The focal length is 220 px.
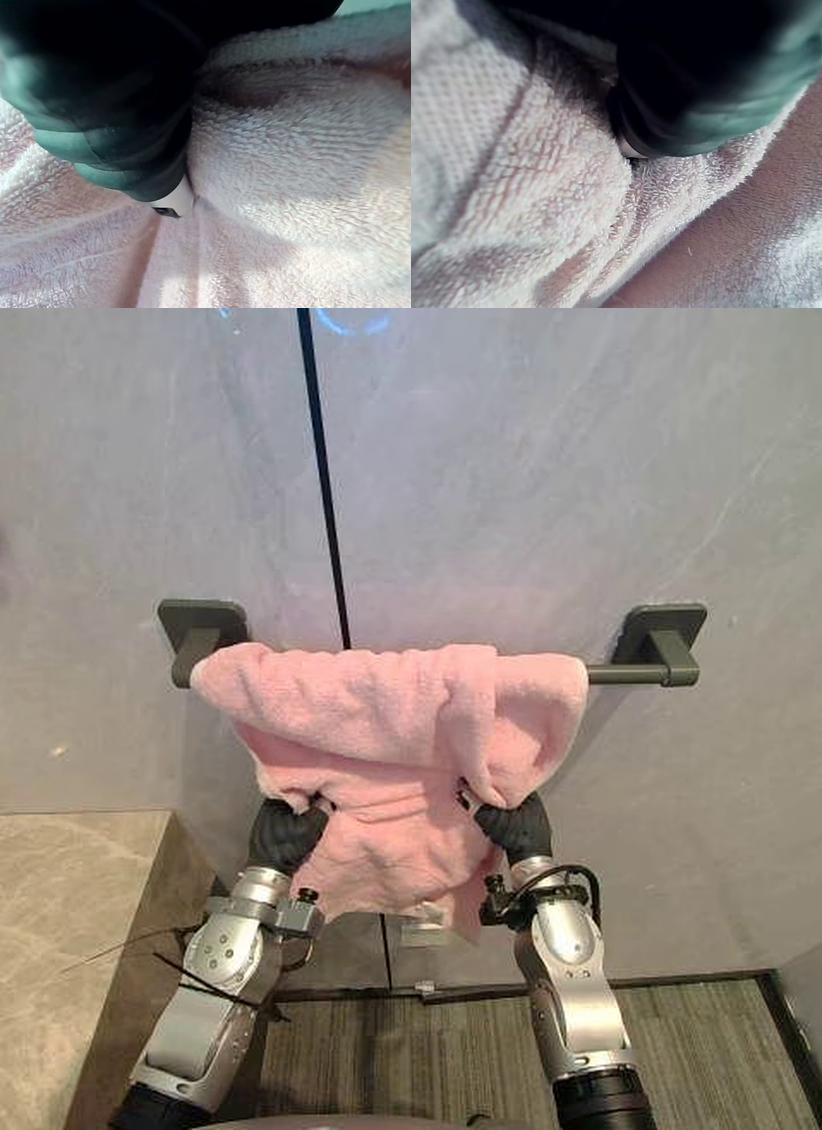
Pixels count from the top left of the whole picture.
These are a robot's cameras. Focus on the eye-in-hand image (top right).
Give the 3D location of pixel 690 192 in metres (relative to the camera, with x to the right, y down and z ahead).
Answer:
(0.031, 0.016, 0.094)

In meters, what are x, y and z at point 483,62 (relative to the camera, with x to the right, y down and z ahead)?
(-0.038, -0.026, 0.064)

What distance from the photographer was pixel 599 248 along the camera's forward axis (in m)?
0.09

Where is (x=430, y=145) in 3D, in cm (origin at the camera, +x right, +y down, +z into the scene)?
(-5.2, -0.2, 6.2)

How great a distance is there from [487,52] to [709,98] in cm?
6.4

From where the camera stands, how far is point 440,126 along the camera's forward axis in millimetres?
62

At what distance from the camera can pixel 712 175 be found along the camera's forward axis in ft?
0.32

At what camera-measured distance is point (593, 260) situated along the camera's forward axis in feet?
0.28

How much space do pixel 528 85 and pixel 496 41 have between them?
1.5 cm

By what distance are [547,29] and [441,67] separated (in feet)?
0.11

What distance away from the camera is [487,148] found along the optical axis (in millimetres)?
67

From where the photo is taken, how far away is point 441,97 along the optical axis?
62 mm

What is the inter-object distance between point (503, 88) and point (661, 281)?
118mm

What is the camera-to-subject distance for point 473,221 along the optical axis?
0.07m

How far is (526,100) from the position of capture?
0.07 m

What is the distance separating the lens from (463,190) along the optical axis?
6.7 centimetres
